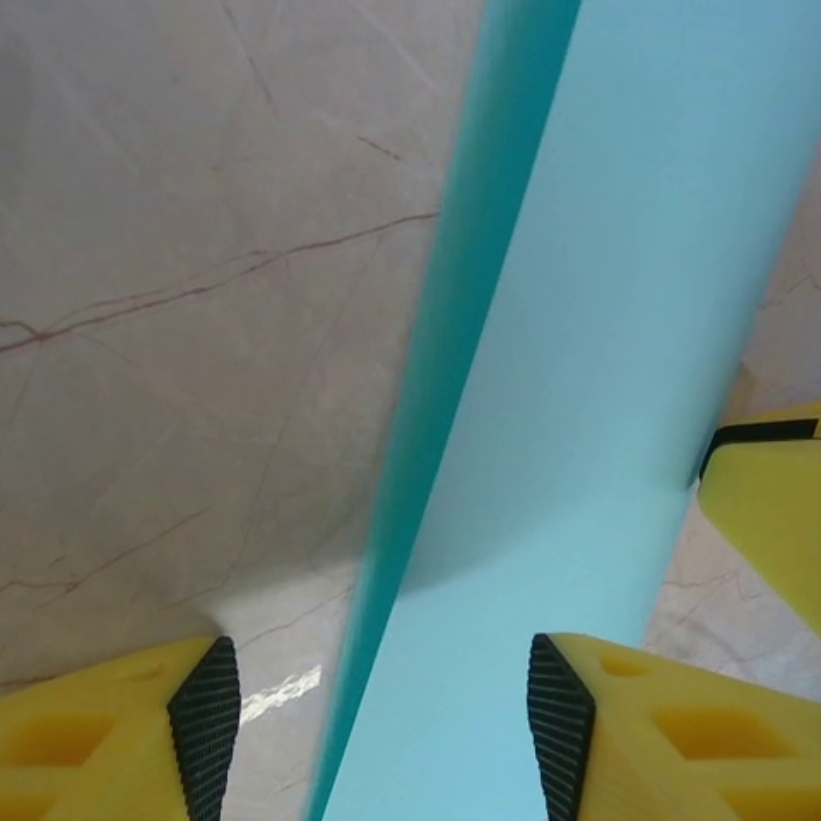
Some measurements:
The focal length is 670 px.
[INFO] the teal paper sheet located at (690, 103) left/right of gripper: Right
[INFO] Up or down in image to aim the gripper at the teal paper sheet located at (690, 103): Up
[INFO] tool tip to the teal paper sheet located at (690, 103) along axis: 5.5 centimeters
